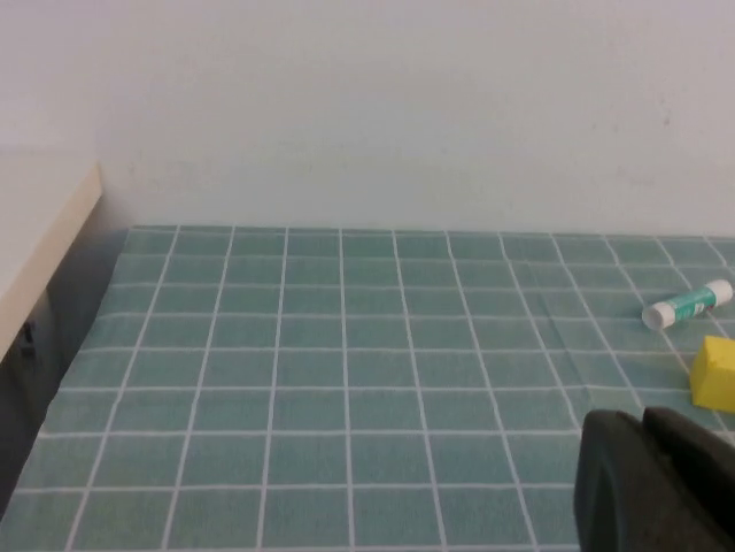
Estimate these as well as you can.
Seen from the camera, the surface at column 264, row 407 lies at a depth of 17 inches.
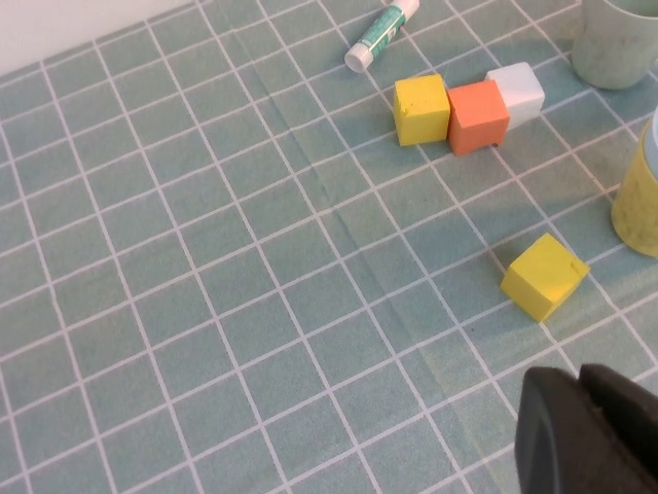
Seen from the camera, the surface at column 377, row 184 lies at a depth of 18 inches.
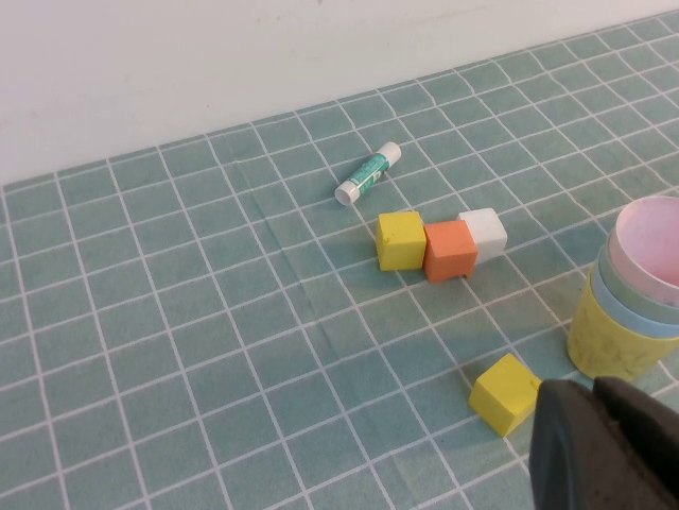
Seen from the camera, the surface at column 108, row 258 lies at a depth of 21 inches.
